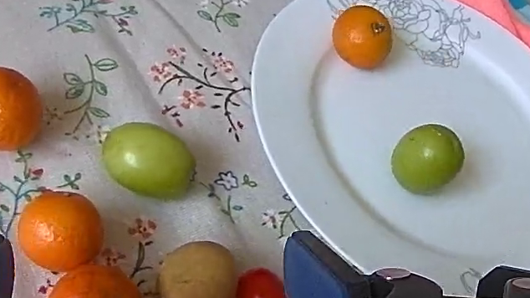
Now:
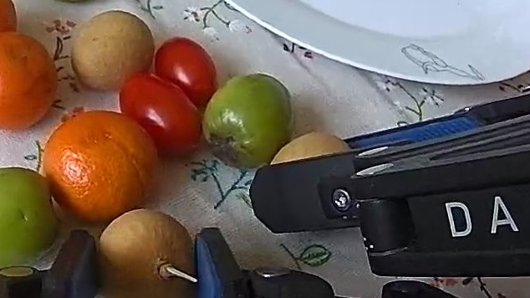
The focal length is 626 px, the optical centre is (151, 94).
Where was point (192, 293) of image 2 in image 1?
out of view
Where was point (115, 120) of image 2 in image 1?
out of view
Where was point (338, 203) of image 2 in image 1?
out of view
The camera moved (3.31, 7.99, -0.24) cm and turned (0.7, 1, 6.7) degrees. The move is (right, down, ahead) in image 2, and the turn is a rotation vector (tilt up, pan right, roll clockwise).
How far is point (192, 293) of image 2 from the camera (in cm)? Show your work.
Same point in image 1: out of view, so can't triangulate
Depth by eye ≈ 14.2 cm
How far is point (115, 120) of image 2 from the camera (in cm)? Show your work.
Same point in image 1: out of view, so can't triangulate
Depth by eye ≈ 17.5 cm
